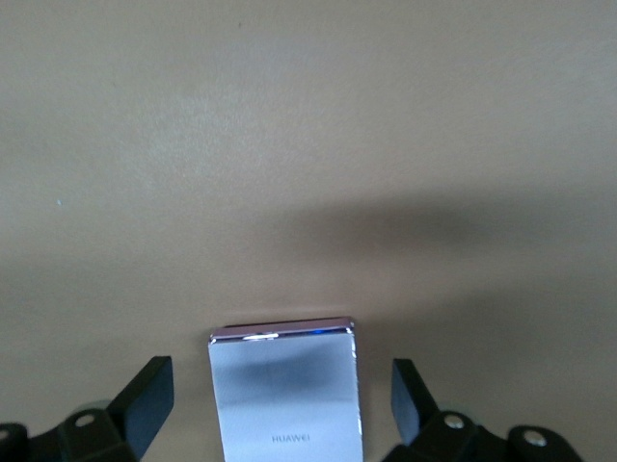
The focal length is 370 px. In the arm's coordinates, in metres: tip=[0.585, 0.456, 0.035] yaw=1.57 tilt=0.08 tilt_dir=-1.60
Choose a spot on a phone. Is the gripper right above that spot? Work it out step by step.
Phone: pixel (288, 395)
Going straight down, the gripper lands at: (291, 348)
Gap right in the image ≈ -0.003 m
Gap up in the image ≈ -0.025 m
Image right, in the arm's axes = (cos(yaw), sin(yaw)) = (cos(1.57), sin(1.57)) = (0.001, 1.000)
Image up, in the arm's axes = (-sin(yaw), cos(yaw)) = (-1.000, 0.001)
Move = gap right × image right + gap up × image up = -0.003 × (0.001, 1.000) + (-0.025) × (-1.000, 0.001) = (0.025, -0.003) m
Target = tip + move = (0.585, 0.456) + (0.025, -0.003) = (0.610, 0.453) m
Distance to move = √(0.025² + (-0.003)²) = 0.025 m
Lined up (within 0.02 m)? 0.025 ≥ 0.02, so no
